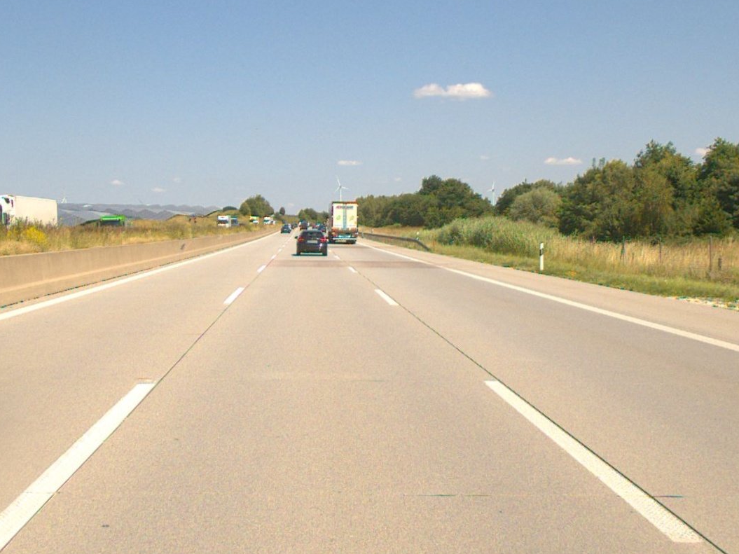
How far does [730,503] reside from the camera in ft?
21.5

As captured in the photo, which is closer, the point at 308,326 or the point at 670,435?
the point at 670,435

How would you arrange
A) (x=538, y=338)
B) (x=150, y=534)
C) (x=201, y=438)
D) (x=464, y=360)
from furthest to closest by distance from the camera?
(x=538, y=338), (x=464, y=360), (x=201, y=438), (x=150, y=534)

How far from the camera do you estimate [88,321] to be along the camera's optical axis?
60.4 feet

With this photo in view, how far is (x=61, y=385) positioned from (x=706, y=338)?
32.1ft

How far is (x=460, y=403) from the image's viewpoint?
10.2 m

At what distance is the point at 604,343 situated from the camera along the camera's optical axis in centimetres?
1572

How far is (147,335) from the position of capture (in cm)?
1621

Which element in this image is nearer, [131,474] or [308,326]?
[131,474]

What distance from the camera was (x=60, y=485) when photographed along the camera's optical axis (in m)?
6.73

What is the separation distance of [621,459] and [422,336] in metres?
8.72

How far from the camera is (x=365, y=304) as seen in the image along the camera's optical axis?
23275mm

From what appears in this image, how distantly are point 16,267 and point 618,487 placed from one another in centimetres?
1820

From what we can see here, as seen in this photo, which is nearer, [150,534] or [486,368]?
[150,534]

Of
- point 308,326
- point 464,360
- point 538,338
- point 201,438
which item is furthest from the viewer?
point 308,326

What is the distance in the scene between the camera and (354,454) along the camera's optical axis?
777 cm

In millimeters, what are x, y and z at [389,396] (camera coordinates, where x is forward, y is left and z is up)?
(10510, -176, -1049)

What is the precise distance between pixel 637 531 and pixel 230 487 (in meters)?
2.34

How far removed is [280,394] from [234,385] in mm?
755

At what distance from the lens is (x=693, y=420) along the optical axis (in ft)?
31.2

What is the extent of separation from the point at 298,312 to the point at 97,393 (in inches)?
412

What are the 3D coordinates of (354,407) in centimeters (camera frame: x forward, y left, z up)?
(992, 14, -108)

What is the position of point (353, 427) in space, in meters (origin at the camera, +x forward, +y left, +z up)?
(8.89, 0.13, -1.12)
